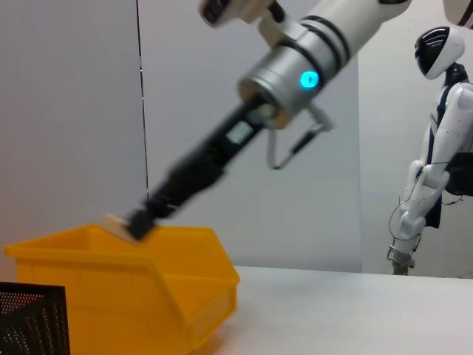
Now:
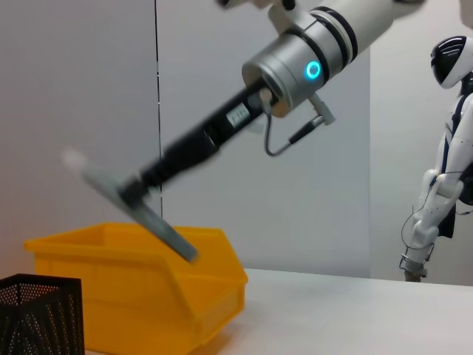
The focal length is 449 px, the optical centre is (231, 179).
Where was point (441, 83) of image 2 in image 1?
[425, 74]
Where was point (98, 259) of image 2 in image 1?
[83, 263]
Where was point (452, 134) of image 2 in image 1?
[437, 125]
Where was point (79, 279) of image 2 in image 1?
[63, 287]
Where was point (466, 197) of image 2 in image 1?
[452, 187]
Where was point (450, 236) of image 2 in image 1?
[437, 226]
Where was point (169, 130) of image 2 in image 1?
[154, 127]
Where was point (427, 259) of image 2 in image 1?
[414, 250]
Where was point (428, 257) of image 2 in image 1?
[415, 247]
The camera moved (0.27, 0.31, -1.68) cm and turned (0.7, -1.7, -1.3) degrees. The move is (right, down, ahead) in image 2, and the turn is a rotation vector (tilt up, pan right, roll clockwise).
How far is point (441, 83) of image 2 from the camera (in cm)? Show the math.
Same point in image 1: (425, 74)
Lens distortion: small
Without the rotation = (425, 74) rotated by (-0.7, 1.7, 1.3) degrees = (443, 83)
Shift in x = 443 − 441 = 2 px, too small to triangulate
Depth ≈ 190.5 cm
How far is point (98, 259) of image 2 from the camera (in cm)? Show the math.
Same point in image 1: (83, 263)
Lens distortion: small
Without the rotation = (83, 263) rotated by (-0.7, 1.7, 1.3) degrees = (95, 265)
Shift in y = 265 − 259 = 6 px, too small to triangulate
Depth ≈ 47.1 cm
